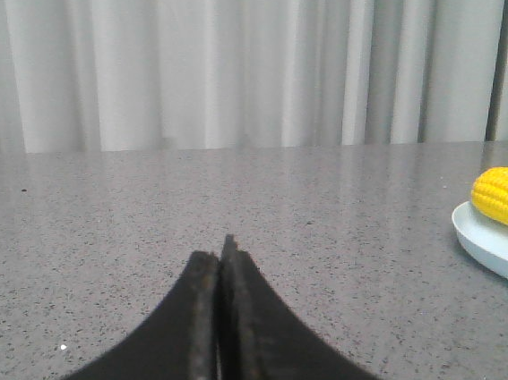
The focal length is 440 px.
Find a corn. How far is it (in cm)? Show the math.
Position in the image: (491, 186)
Edge pixels: (489, 169), (489, 216)
Size in pixels = 216 − 169 = 47 px
Real size ≈ 4.4 cm
Distance = focal length × real size / size in pixels = 440 × 4.4 / 47 = 41.2 cm
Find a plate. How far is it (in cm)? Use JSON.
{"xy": [486, 250], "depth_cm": 32.0}
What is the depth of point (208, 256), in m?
0.116
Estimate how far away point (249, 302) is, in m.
0.089
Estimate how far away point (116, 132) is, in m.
0.740
